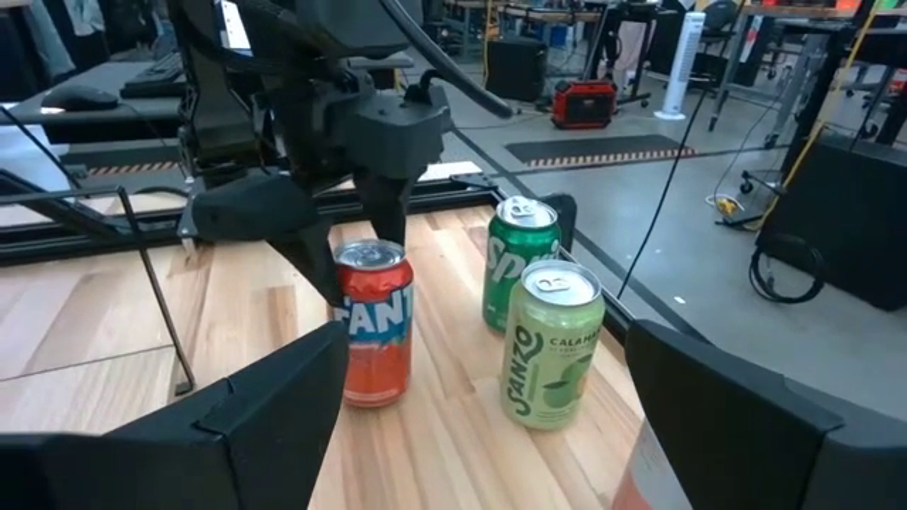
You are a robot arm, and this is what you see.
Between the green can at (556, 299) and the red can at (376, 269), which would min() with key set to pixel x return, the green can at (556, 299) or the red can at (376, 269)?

The red can

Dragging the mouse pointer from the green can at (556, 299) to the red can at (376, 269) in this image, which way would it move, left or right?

Left

